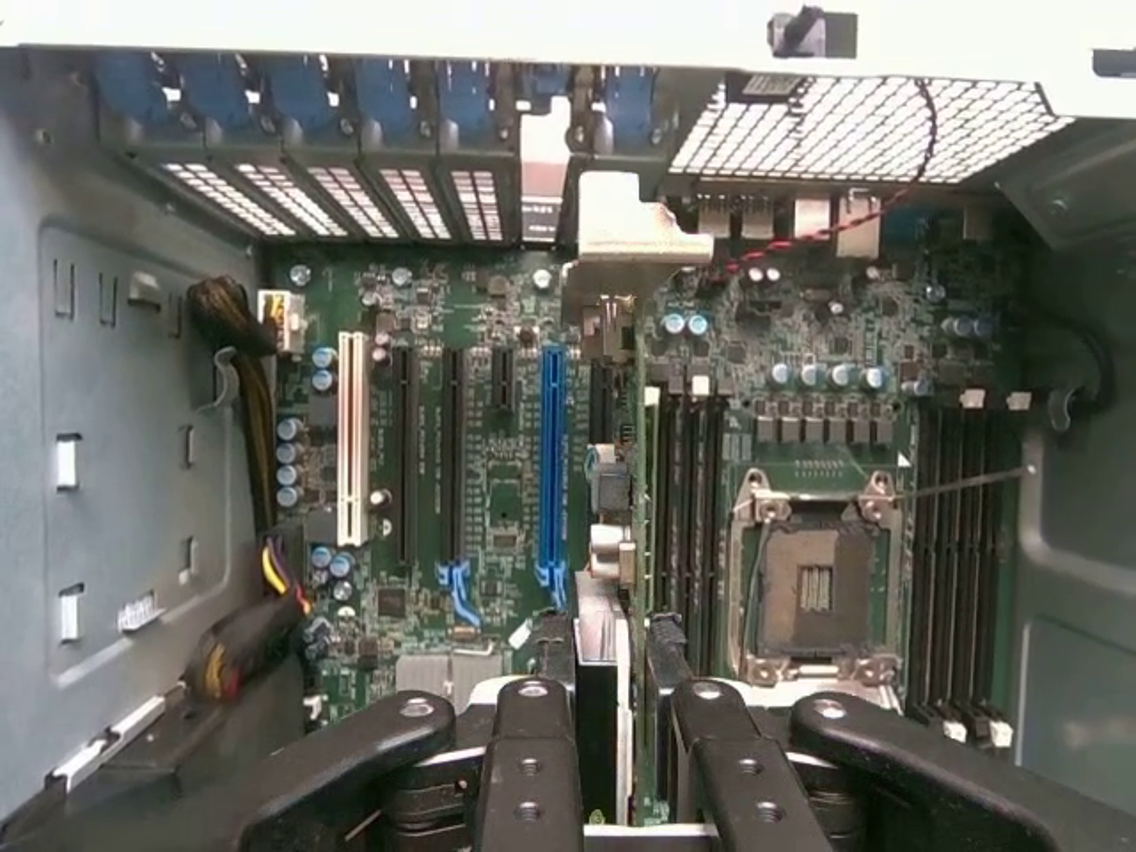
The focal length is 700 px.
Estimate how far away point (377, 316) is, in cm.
28.9
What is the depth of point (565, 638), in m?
0.137
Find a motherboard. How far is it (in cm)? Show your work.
Position in the image: (723, 471)
Endpoints: (279, 486), (919, 448)
Apparent size = √((919 − 279)² + (486 − 448)²) = 641 px
Actual size ≈ 27.2 cm
Distance from the camera = focal length × actual size / apparent size = 700 × 27.2 / 641 = 29.7 cm
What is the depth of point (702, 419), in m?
0.294
